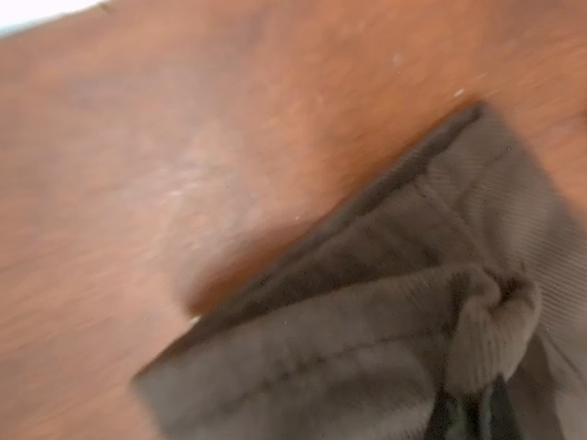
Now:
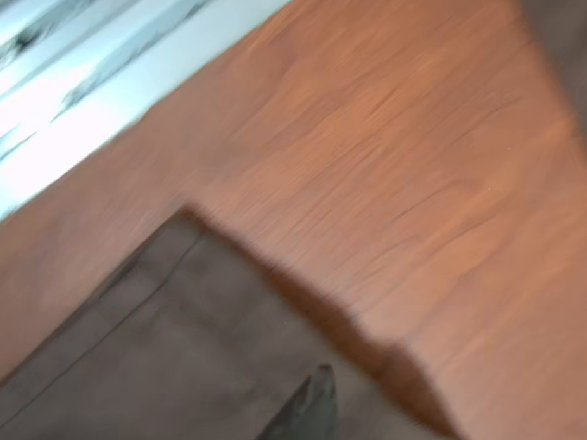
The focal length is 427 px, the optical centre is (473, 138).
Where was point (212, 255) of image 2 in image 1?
[479, 158]
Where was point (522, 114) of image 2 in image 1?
out of view
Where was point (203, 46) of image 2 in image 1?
out of view
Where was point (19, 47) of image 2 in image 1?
out of view
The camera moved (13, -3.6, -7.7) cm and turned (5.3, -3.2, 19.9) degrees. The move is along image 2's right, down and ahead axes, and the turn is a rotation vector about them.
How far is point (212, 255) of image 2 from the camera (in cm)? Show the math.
Same point in image 1: (479, 158)
Lens distortion: small, but non-square pixels can throw off triangulation
Depth by eye ≈ 19.4 cm
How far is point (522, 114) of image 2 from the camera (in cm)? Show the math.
Same point in image 1: out of view, so can't triangulate
Depth by eye ≈ 22.8 cm
